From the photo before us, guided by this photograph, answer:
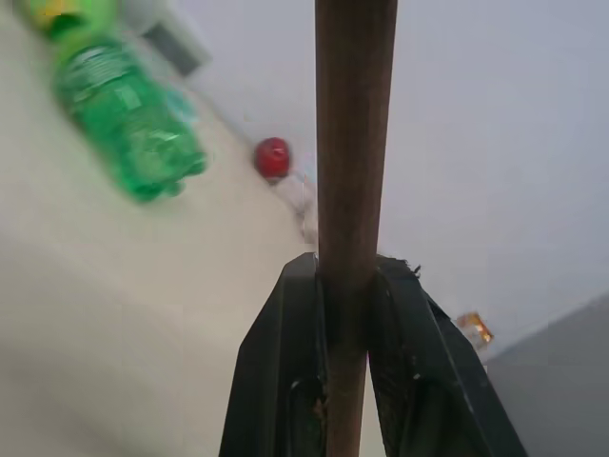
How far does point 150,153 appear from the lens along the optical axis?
0.247m

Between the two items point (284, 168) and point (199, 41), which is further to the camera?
point (284, 168)

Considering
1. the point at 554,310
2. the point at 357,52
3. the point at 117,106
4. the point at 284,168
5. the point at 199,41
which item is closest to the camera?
the point at 357,52

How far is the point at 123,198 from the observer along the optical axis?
10.20 inches

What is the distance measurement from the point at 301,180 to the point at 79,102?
0.353 m

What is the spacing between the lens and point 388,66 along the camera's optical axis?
6.4 centimetres

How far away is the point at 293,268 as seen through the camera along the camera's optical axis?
0.284ft

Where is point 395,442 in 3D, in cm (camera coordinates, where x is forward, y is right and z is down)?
(6.9, 1.7, 3.9)

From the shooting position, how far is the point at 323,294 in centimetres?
8.0

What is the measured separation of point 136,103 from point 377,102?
0.764ft

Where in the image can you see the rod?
(351,143)

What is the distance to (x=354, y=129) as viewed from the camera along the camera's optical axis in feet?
0.219

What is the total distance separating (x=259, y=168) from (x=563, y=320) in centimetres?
82.2

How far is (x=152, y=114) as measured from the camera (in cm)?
25.1

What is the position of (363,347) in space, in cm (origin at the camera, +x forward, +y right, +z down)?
(8.8, 1.4, 2.7)

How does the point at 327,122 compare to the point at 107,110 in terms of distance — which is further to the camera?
the point at 107,110

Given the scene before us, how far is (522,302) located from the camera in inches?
33.69

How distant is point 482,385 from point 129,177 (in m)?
0.257
